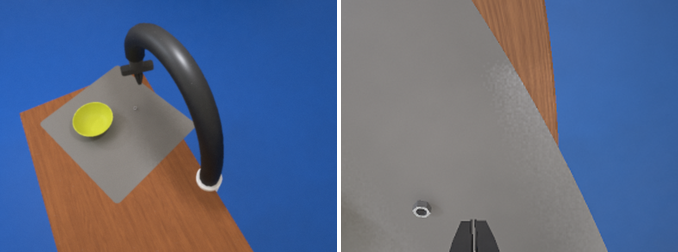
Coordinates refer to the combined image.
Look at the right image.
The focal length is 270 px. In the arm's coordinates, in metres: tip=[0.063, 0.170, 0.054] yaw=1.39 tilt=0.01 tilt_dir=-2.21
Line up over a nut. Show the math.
Nut: at (420, 210)
Where the gripper would land: (472, 136)
Error right in the picture ≈ -0.044 m
Error up in the picture ≈ -0.072 m
Picture right, in the arm's axes = (cos(yaw), sin(yaw)) = (cos(1.39), sin(1.39)) = (0.180, 0.984)
Picture up, in the arm's axes = (-sin(yaw), cos(yaw)) = (-0.984, 0.180)
Move = error right * picture right + error up * picture up = -0.044 * (0.180, 0.984) + (-0.072) * (-0.984, 0.180) = (0.063, -0.056) m
New position = tip + move = (0.063, 0.170) + (0.063, -0.056) = (0.126, 0.114) m
Length of the move = sqrt(0.063^2 + (-0.056)^2) = 0.084 m
Lined up already (within 0.02 m)? 0.084 >= 0.02, so no
